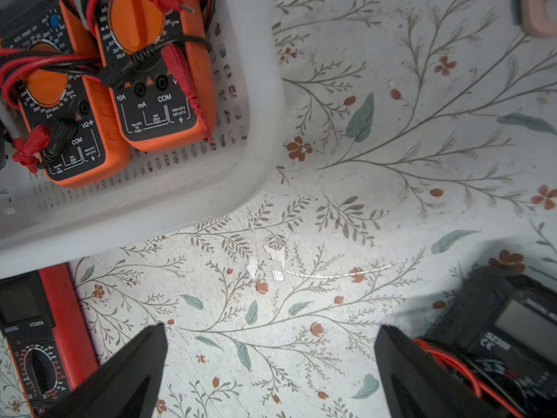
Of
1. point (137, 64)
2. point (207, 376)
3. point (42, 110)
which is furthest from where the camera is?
point (207, 376)

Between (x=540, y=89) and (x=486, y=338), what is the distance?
0.498 feet

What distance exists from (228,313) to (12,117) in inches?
10.22

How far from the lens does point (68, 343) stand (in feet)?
0.835

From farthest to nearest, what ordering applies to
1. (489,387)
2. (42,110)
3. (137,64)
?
(42,110) → (137,64) → (489,387)

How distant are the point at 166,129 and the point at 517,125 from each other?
0.801ft

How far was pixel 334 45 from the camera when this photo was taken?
0.580 ft

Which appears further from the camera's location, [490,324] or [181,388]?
[181,388]

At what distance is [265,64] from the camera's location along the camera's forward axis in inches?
3.41

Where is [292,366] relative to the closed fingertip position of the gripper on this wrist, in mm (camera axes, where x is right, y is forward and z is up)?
(14, 122, -85)

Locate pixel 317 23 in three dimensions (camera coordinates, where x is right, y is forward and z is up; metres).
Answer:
(0.029, 0.177, 0.132)

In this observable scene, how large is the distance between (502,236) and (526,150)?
0.182 feet

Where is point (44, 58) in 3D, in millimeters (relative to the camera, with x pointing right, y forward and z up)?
(-181, 175, 109)

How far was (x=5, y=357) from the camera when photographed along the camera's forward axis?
0.318 metres

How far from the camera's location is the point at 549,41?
150 mm

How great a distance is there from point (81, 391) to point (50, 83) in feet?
0.765

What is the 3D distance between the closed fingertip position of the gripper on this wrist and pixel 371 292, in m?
0.126

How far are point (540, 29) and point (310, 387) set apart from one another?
293 mm

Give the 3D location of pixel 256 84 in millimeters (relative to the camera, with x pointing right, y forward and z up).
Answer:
(-8, 88, 44)

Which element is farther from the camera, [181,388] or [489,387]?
[181,388]

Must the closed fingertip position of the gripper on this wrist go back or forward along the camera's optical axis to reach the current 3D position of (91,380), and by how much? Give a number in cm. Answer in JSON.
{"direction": "back", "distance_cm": 2.8}

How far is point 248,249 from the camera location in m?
0.214

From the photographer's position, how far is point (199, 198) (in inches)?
3.84

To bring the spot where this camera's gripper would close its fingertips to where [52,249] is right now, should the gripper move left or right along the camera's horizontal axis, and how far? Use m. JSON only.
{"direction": "left", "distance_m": 0.124}

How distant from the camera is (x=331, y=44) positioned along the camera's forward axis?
17.7 cm

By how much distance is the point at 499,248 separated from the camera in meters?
0.170

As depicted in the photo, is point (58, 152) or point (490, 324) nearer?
point (490, 324)
